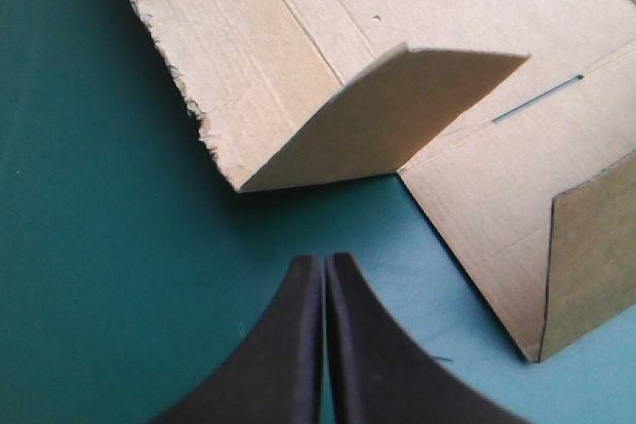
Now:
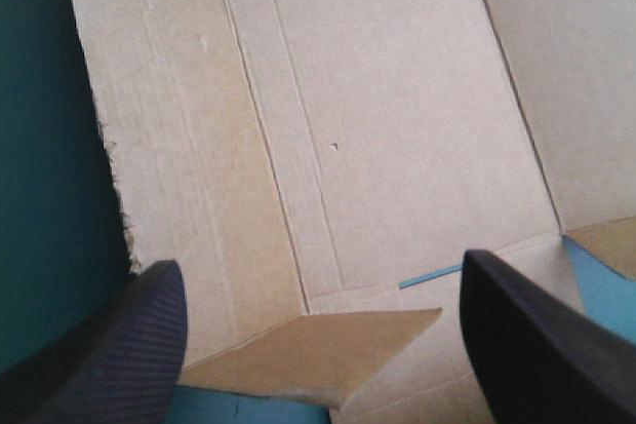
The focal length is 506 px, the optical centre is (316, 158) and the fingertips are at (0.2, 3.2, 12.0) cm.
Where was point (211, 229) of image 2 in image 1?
[265, 83]
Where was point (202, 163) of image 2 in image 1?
[242, 35]
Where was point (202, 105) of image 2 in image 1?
out of view
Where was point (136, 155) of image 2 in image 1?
[174, 24]
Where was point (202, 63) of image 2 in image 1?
out of view
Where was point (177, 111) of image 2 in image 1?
out of view
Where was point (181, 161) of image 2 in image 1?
[219, 32]
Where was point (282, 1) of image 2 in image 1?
out of view
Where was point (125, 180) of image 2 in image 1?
[167, 41]
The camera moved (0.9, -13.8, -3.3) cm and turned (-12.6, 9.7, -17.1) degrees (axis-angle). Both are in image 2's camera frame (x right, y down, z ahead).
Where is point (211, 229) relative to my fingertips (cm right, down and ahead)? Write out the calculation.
Same point in image 1: (265, 83)
Lens distortion: small
Without the rotation = (265, 83) rotated by (12.6, -9.7, 17.1) degrees = (216, -66)
Shift in y = -66 − 229 = -295 px
Pixels from centre = -66 − 158 = -224 px
Depth = (focal length × move down − pixels from centre × move ahead) ÷ shift = (506 × (-13.8) − (-224) × (-3.3)) ÷ (-295) = (-6982.8 − 739.2) ÷ (-295) = -7722 ÷ (-295) = 26.2 cm
Right of the camera = (x − centre x) × depth ÷ focal length = (211 − 316) × 26.2 ÷ 506 = -5.4 cm
Down from the camera = (y − centre y) × depth ÷ focal length = (229 − 158) × 26.2 ÷ 506 = 3.7 cm
Offset = (right, down, depth) − fingertips = (-5.4, 3.7, 26.2) − (0.2, 3.2, 12.0) = (-5.6, 0.5, 14.2) cm
Between the fingers? no
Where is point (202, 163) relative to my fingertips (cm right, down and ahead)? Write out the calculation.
Same point in image 1: (242, 35)
Lens distortion: small
Without the rotation = (242, 35) rotated by (12.6, -9.7, 17.1) degrees = (205, -130)
Shift in y = -130 − 163 = -293 px
Pixels from centre = -130 − 158 = -288 px
Depth = (focal length × move down − pixels from centre × move ahead) ÷ shift = (506 × (-13.8) − (-288) × (-3.3)) ÷ (-293) = (-6982.8 − 950.4) ÷ (-293) = -7933.2 ÷ (-293) = 27.1 cm
Right of the camera = (x − centre x) × depth ÷ focal length = (202 − 316) × 27.1 ÷ 506 = -6.1 cm
Down from the camera = (y − centre y) × depth ÷ focal length = (163 − 158) × 27.1 ÷ 506 = 0.3 cm
Offset = (right, down, depth) − fingertips = (-6.1, 0.3, 27.1) − (0.2, 3.2, 12.0) = (-6.3, -2.9, 15.1) cm
Between the fingers? no
